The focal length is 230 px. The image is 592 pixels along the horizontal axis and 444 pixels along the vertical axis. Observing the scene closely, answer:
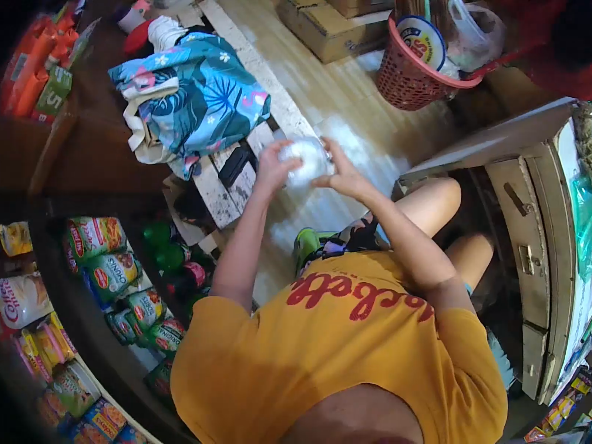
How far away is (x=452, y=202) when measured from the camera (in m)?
0.435

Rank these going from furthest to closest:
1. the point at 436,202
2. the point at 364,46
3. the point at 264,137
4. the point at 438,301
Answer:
the point at 364,46 > the point at 264,137 > the point at 436,202 > the point at 438,301

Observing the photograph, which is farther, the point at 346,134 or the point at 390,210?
the point at 346,134

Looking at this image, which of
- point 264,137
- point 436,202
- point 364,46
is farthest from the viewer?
point 364,46

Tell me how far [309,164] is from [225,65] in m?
0.354

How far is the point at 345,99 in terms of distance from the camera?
2.907ft

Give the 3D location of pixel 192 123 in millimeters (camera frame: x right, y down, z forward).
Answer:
(-244, -225, 451)

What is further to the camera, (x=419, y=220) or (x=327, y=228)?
(x=327, y=228)

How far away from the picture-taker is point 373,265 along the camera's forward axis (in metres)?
0.402

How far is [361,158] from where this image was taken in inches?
35.69

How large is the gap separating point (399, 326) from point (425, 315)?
0.037 metres

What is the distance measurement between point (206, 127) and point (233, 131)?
0.284ft

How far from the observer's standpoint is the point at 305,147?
1.444 feet

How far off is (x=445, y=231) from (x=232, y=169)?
93.9 cm

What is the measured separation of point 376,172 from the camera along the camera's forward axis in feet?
2.952

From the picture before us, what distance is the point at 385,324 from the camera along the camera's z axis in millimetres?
217

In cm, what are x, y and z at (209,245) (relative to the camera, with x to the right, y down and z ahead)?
(-30.2, 8.2, 74.6)

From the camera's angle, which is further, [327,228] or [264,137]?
[327,228]

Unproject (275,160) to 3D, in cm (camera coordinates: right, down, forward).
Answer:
(-4.0, -11.6, 41.7)

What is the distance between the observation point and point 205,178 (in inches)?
24.12

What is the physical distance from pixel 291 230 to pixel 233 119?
0.537 metres

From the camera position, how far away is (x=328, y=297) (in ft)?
0.858

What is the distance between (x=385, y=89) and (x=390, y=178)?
0.397 metres
